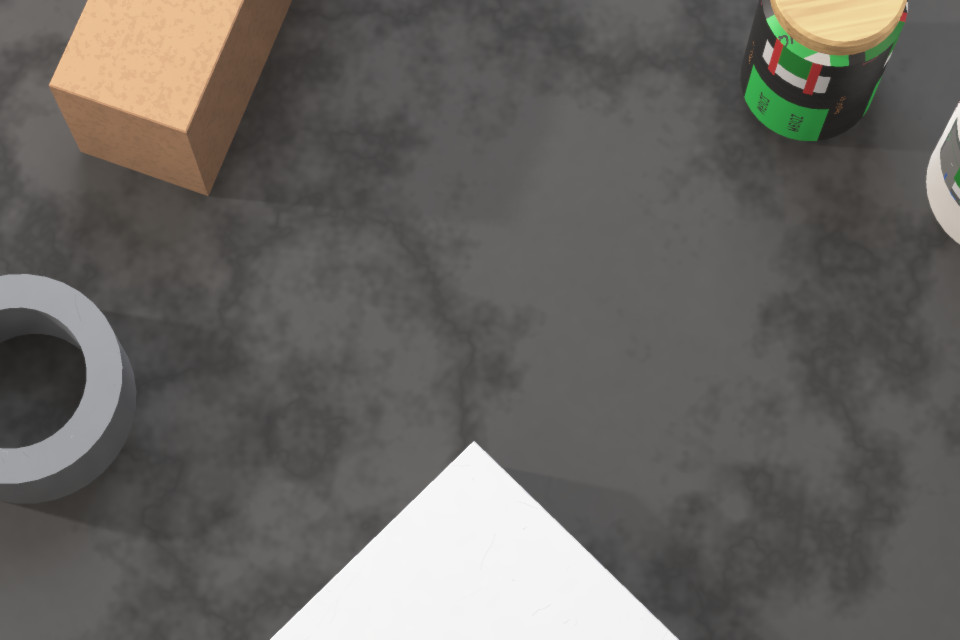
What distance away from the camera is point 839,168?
48.73 inches

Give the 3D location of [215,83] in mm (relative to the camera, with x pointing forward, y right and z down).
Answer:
(1167, -139, -124)

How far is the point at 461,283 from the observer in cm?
121.9

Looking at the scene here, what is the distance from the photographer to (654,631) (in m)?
1.12

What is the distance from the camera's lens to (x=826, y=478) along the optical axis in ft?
3.89

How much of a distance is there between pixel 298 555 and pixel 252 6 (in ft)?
0.96

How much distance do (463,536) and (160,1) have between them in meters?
0.32

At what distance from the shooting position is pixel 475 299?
1216 mm

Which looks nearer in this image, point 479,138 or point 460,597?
point 460,597

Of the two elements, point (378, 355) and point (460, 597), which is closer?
point (460, 597)

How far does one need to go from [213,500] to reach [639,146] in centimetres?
30.6

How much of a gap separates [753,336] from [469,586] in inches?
8.52

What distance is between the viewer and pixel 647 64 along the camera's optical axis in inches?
49.47

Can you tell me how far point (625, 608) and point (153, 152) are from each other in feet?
1.15

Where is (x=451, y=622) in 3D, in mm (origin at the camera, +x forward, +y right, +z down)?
(1118, -14, 152)

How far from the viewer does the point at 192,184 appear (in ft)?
4.01

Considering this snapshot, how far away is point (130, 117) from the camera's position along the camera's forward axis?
1.15 meters

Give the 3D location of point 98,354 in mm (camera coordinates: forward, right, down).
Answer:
(1158, -198, 18)

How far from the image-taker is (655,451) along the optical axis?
119.1 centimetres

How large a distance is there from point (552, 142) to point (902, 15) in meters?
0.21
